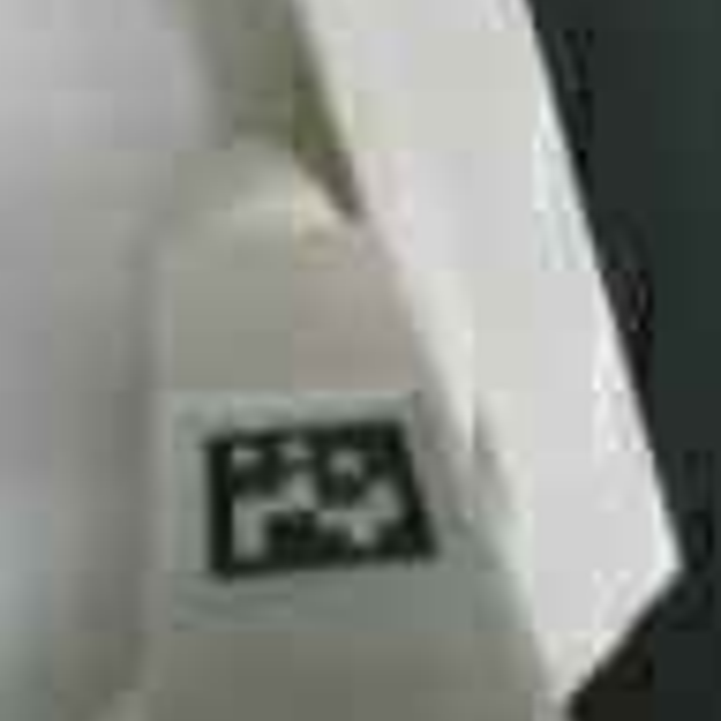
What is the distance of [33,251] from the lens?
0.18 metres

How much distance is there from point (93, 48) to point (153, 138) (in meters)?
0.01

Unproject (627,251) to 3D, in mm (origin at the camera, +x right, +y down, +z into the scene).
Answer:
(46, -10, 207)

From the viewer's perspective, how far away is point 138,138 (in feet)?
0.61

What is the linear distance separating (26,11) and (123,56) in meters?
0.01

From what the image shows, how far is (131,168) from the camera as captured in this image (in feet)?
0.61

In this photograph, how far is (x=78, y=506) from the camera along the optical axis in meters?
0.19

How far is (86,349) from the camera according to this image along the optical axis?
18.9 cm

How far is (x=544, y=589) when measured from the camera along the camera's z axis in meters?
0.18

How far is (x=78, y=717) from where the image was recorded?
19.8 centimetres

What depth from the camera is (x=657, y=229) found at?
0.21 meters

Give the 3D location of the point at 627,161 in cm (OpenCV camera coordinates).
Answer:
(4.5, -1.9, 20.4)

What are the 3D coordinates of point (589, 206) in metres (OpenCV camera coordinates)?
(0.039, -0.014, 0.204)

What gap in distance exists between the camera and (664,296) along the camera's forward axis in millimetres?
210

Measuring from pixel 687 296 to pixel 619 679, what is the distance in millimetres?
41

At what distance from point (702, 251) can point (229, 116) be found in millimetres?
83
